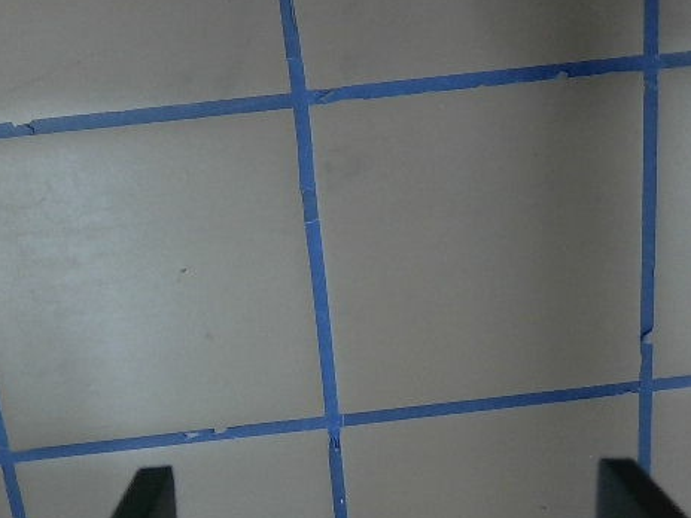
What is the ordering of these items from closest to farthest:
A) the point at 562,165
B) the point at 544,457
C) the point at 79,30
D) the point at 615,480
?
the point at 615,480 < the point at 79,30 < the point at 562,165 < the point at 544,457

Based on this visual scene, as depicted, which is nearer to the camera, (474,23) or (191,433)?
(474,23)

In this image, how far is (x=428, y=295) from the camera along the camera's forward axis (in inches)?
19.59

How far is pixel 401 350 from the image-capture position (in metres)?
0.51

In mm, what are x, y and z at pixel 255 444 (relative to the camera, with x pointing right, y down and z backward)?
(-68, 139, -524)

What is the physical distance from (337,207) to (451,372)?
0.500ft

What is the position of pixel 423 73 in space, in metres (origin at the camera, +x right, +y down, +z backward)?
(0.051, -0.122, -0.452)

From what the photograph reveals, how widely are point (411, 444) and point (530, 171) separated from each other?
0.22 meters

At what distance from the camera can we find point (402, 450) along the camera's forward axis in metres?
0.53

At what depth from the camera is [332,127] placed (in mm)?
458

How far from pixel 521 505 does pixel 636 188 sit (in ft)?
0.86

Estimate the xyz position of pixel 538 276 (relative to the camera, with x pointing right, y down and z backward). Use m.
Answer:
(0.138, 0.012, -0.499)

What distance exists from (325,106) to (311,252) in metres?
0.10

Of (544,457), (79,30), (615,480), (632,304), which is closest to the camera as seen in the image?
(615,480)

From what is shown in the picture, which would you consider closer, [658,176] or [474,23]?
[474,23]

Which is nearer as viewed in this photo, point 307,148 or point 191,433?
point 307,148

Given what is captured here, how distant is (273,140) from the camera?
458mm

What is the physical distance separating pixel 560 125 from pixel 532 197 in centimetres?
5.2

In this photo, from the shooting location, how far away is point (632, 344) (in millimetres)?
520

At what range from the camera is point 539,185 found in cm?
47.9

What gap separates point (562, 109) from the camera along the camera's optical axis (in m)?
0.46

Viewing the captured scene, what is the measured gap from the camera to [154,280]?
0.48m

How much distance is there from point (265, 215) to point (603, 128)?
0.779 ft
